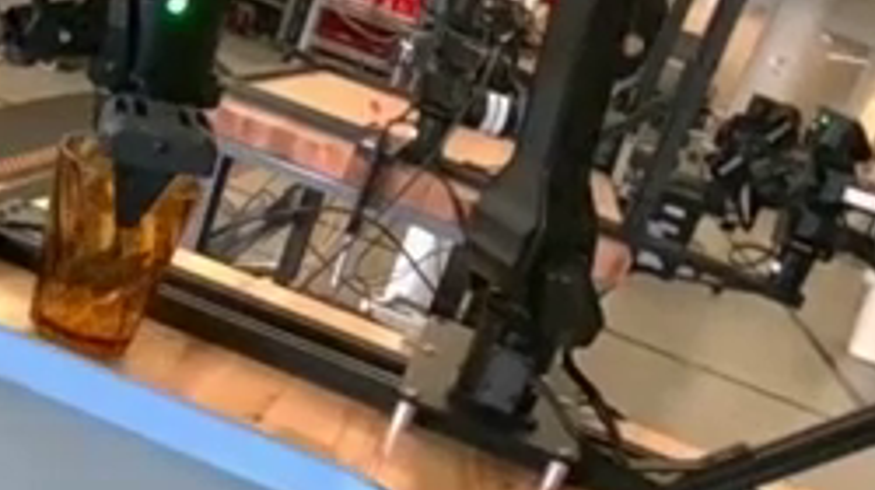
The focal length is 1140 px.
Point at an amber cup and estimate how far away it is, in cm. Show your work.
Location: (110, 257)
Endpoints: (46, 230), (160, 275)
Apparent size = √((160 - 46)² + (275 - 230)²) = 123 px
True size ≈ 7.2 cm
Distance from the camera = focal length × true size / apparent size = 1140 × 7.2 / 123 = 66.7 cm
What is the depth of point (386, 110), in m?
2.248
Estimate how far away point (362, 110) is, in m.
2.172
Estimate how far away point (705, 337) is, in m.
4.331
